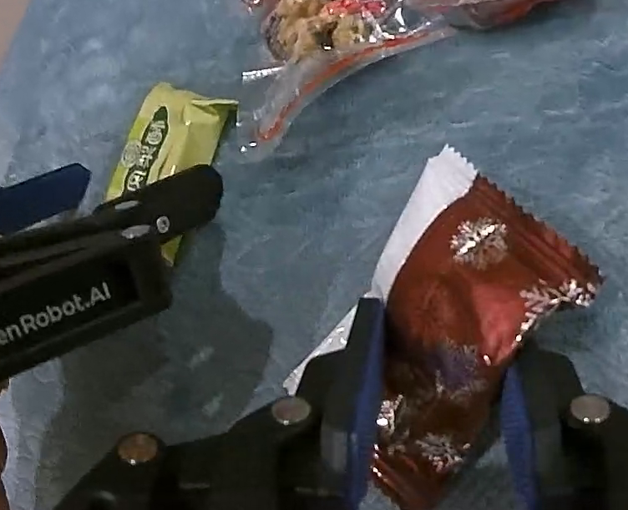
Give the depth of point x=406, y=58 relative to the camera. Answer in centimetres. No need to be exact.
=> 15 centimetres
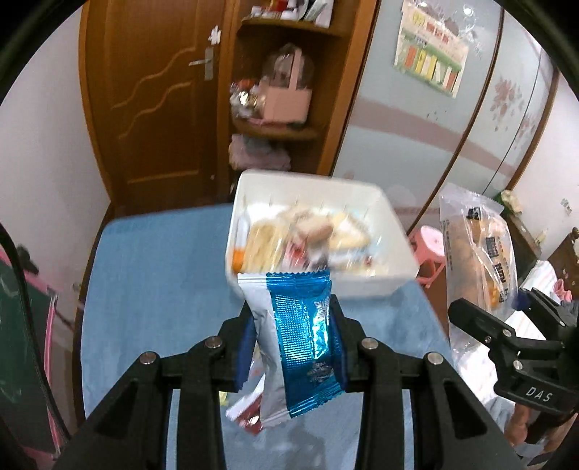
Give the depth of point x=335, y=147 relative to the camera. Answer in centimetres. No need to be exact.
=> 72 centimetres
